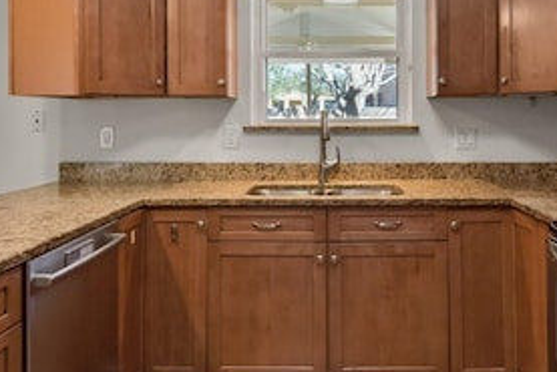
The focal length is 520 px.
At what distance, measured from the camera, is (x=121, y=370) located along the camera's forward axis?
2343mm

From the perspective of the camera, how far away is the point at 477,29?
2.43 metres

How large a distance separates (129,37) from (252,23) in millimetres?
701

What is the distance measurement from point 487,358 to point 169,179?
1851mm

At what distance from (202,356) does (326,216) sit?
2.79 ft

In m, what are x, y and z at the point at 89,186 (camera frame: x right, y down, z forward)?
(-1.01, -0.03, 2.95)

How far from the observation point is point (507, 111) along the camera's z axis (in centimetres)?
273

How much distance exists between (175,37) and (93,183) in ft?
3.12

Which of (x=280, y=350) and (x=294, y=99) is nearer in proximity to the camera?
(x=280, y=350)

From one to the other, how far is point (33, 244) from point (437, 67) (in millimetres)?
1908

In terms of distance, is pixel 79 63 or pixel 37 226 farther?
pixel 79 63

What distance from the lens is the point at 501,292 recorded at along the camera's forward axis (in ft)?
7.50

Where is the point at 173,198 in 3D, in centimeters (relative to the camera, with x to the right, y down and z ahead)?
(-46, 4, 244)

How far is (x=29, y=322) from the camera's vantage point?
1629mm

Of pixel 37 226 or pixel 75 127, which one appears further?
pixel 75 127

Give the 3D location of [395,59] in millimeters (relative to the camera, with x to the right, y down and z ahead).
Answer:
(688, -744, 2868)

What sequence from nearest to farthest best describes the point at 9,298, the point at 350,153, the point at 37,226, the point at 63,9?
the point at 9,298 < the point at 37,226 < the point at 63,9 < the point at 350,153

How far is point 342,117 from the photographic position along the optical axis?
2951mm

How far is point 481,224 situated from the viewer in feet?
7.42

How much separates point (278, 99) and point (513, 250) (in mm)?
1510

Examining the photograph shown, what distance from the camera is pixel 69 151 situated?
3.00 meters

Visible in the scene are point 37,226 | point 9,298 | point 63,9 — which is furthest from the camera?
point 63,9

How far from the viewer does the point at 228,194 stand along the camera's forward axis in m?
2.53
